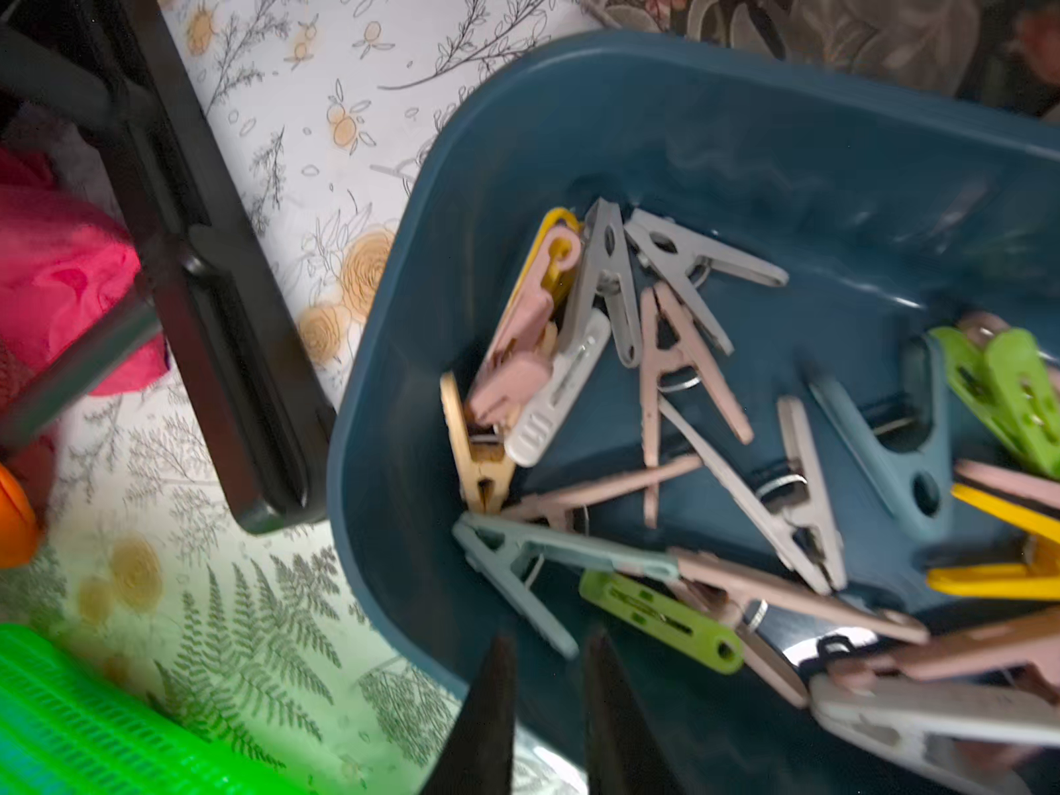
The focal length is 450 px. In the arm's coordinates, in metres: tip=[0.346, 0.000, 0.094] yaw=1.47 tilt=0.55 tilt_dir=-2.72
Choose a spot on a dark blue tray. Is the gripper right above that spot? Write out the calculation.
Dark blue tray: at (377, 386)
Where the gripper would land: (597, 563)
Error right in the picture: about -0.060 m
Error up in the picture: about 0.055 m
Picture right, in the arm's axes = (cos(yaw), sin(yaw)) = (cos(1.47), sin(1.47)) = (0.101, 0.995)
Picture up, in the arm's axes = (-sin(yaw), cos(yaw)) = (-0.995, 0.101)
Move = error right * picture right + error up * picture up = -0.060 * (0.101, 0.995) + 0.055 * (-0.995, 0.101) = (-0.061, -0.054) m
Goal = tip + move = (0.346, 0.000) + (-0.061, -0.054) = (0.285, -0.054) m
Length of the move = sqrt((-0.061)^2 + (-0.054)^2) = 0.081 m
Lined up (within 0.02 m)? 0.081 >= 0.02, so no
